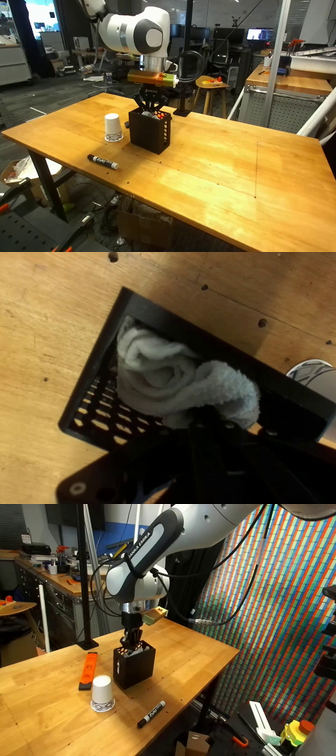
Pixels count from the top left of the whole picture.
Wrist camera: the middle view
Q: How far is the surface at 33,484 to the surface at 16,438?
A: The distance is about 5.7 cm.
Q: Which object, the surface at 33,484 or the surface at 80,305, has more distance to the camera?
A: The surface at 33,484 sits farther back.
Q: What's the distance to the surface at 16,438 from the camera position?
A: Roughly 26.0 cm from the viewpoint.
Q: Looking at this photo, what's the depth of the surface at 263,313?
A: Around 26.5 cm.
